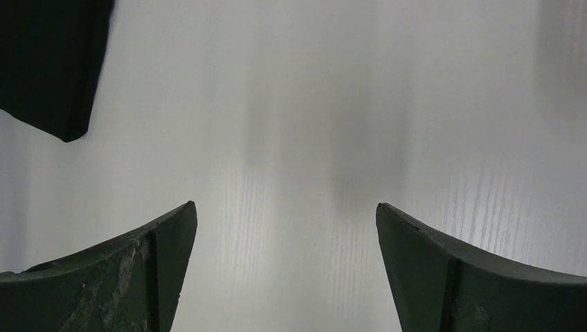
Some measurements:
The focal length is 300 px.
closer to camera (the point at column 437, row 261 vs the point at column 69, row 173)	point at column 437, row 261
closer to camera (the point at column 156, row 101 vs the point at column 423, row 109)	point at column 423, row 109
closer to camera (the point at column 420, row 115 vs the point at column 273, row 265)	point at column 420, row 115
